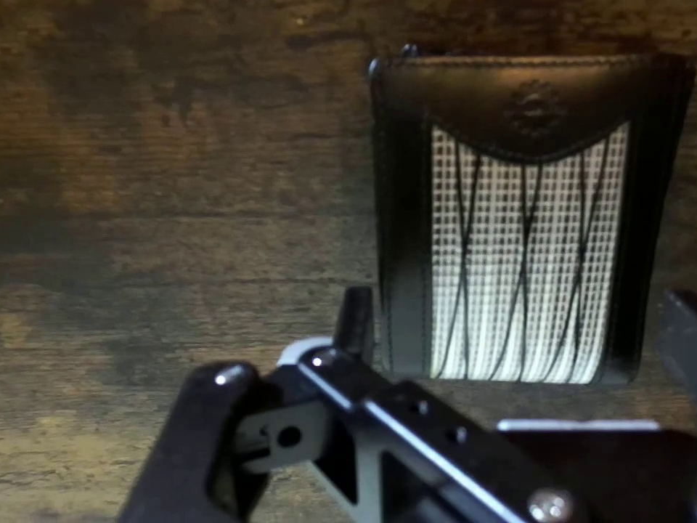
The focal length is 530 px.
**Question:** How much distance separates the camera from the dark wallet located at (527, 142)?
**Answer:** 15.4 cm

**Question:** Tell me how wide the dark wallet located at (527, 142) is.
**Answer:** 8.8 cm

